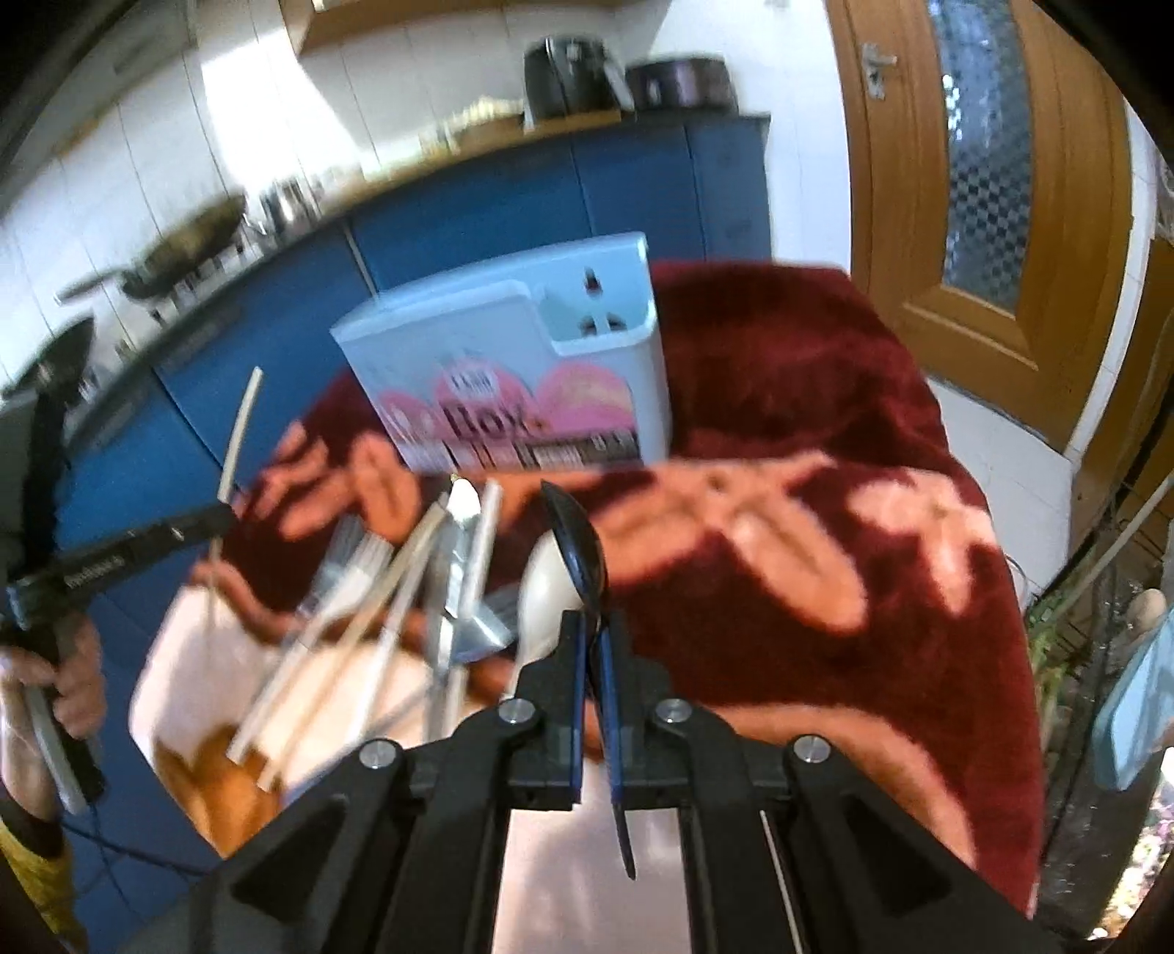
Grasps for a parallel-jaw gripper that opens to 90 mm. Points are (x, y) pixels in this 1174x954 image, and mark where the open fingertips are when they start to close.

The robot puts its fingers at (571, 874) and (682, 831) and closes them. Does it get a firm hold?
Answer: Yes

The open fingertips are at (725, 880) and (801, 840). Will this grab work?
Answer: No

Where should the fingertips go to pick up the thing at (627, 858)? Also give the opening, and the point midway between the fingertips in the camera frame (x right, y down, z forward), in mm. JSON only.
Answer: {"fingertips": [[612, 795], [648, 920]], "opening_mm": 50, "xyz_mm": [14, 117, 117]}

